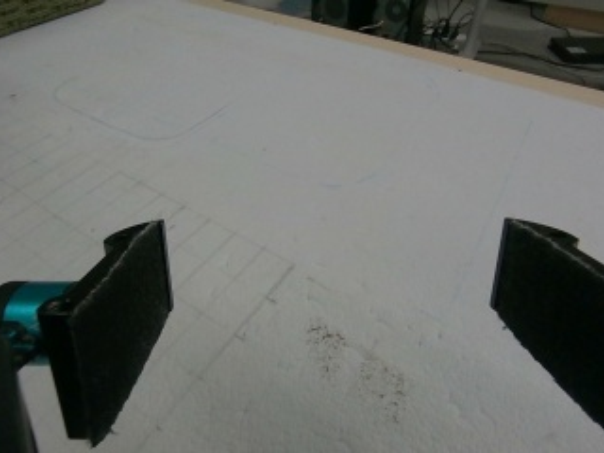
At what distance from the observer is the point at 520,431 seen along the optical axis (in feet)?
0.513

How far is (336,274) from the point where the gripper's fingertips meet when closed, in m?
0.097

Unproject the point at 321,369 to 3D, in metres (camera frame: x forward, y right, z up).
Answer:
(0.172, 0.008, -0.060)

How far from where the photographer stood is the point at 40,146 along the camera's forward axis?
0.280 meters

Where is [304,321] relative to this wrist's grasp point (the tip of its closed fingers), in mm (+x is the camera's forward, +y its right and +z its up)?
(75, -4, -37)

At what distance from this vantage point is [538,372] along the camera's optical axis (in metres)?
0.172

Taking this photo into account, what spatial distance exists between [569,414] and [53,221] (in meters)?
0.266

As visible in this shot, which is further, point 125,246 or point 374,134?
point 374,134

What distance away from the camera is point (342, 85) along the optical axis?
1.119 feet

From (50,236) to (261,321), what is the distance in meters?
0.132

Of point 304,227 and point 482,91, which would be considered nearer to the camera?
point 304,227

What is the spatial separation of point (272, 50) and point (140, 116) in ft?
0.496

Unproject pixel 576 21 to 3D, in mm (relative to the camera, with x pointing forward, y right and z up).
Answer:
(2051, 1351, 1010)

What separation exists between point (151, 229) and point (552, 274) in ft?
0.280

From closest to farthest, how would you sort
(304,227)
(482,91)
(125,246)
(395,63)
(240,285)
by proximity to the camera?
(125,246), (240,285), (304,227), (482,91), (395,63)

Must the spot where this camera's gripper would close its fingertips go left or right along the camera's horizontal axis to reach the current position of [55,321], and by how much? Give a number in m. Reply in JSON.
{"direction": "left", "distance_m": 0.043}

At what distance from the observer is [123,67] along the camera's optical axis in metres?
0.366

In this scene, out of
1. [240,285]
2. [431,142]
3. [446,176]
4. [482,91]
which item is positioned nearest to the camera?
[240,285]

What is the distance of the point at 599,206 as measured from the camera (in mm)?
243

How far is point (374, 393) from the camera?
0.542 feet

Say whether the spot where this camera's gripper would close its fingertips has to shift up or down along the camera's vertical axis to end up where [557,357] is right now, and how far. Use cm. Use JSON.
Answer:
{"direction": "down", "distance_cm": 1.9}

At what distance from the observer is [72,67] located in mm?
366

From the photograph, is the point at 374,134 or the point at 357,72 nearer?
the point at 374,134

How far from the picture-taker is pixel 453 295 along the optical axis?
19.9 centimetres

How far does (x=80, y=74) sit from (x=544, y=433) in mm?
411

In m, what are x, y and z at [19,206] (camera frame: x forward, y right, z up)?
(0.238, -0.169, 0.012)

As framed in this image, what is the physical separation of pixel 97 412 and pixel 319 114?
0.897ft
